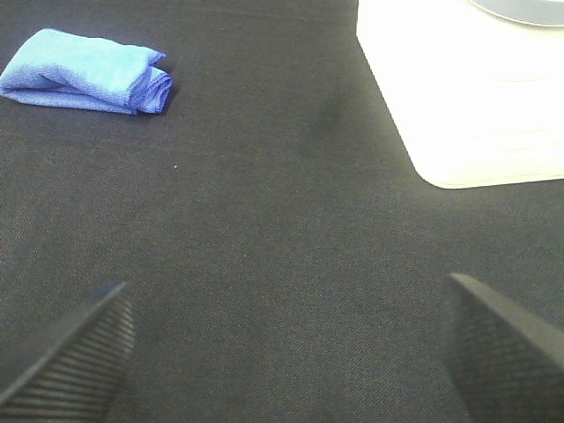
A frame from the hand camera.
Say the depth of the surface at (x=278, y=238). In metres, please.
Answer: Around 0.407 metres.
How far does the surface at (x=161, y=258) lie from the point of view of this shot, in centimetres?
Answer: It's roughly 39.1 centimetres from the lens.
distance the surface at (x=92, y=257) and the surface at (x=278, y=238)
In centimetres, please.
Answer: I get 16.5 centimetres.
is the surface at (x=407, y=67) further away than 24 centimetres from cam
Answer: yes
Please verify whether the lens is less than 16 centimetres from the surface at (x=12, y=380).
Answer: yes
